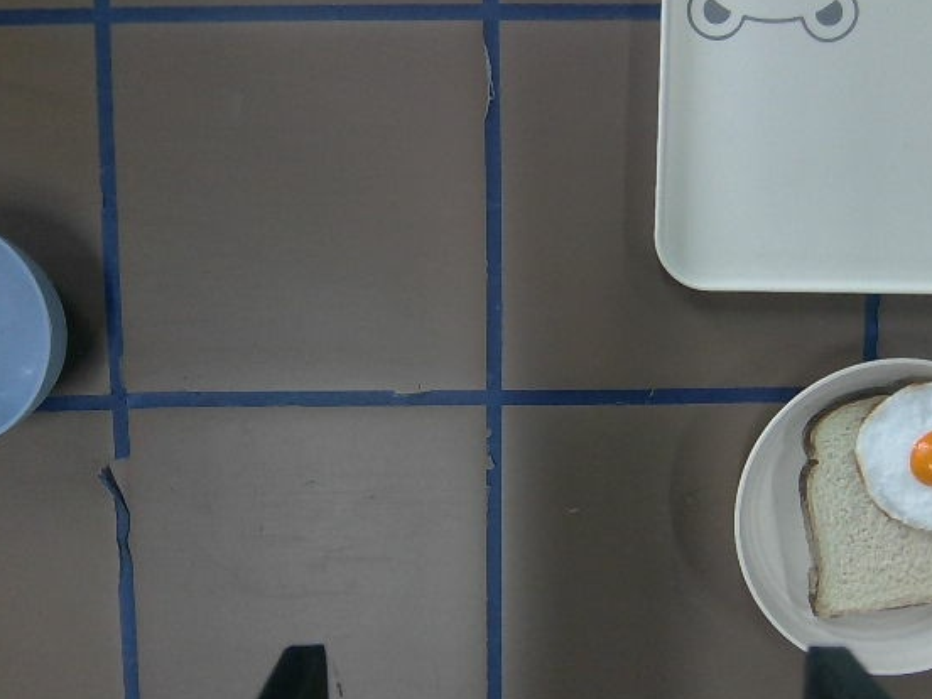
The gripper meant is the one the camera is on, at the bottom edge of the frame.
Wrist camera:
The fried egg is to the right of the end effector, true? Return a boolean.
True

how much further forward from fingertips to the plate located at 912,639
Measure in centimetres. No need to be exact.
33 cm.

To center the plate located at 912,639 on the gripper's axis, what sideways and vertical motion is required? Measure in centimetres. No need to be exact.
25 cm to the right / 14 cm down.

